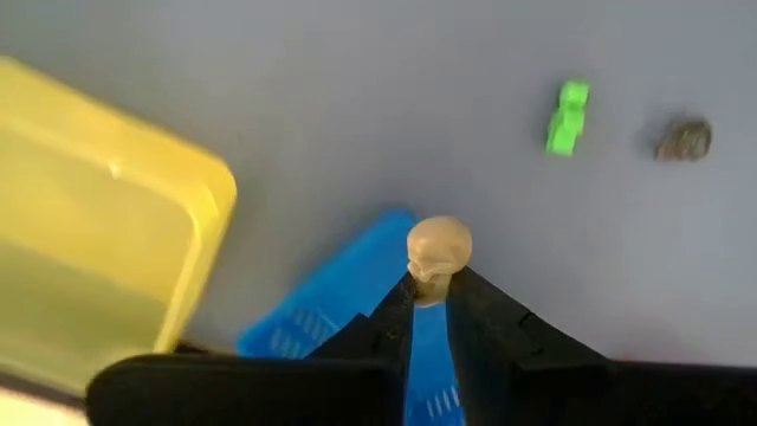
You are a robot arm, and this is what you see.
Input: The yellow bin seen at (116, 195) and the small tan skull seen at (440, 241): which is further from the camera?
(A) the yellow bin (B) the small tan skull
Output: (A)
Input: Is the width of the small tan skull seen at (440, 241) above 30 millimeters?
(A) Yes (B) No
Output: (B)
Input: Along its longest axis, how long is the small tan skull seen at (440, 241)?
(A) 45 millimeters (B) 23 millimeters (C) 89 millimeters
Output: (B)
